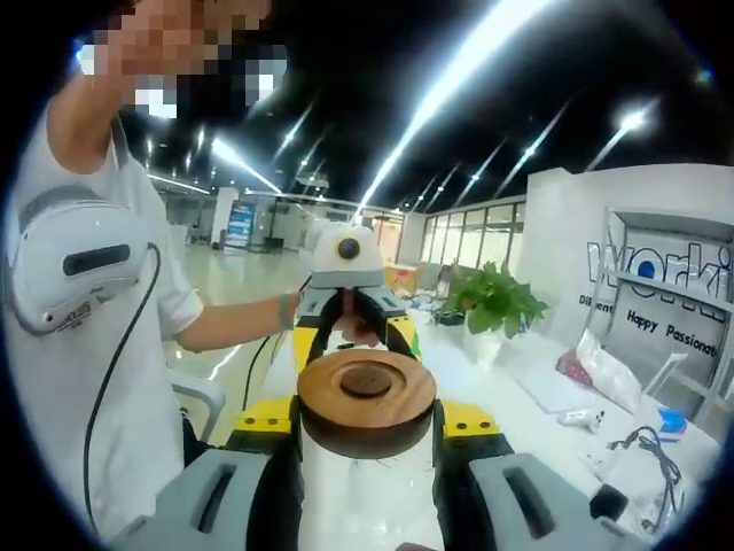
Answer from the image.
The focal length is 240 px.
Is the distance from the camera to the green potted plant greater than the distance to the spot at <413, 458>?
yes

